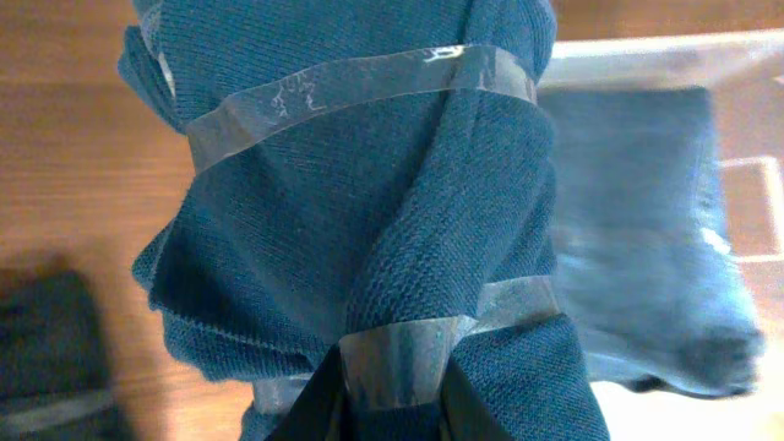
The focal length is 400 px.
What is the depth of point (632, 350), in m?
0.29
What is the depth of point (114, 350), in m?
0.33
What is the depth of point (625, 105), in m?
0.32
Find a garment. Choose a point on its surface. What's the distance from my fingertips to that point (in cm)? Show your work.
Where the fingertips would meet: pixel (389, 362), depth ≈ 9.5 cm
Garment: pixel (654, 298), depth ≈ 30.7 cm
Forward = object depth - fingertip depth = 30.7 - 9.5 = 21.2 cm
Right of the fingertips ≈ 20.4 cm
Down from the fingertips ≈ 2.6 cm
Total distance = sqrt(forward^2 + right^2 + down^2) = sqrt(21.2^2 + 20.4^2 + 2.6^2) = 29.5 cm
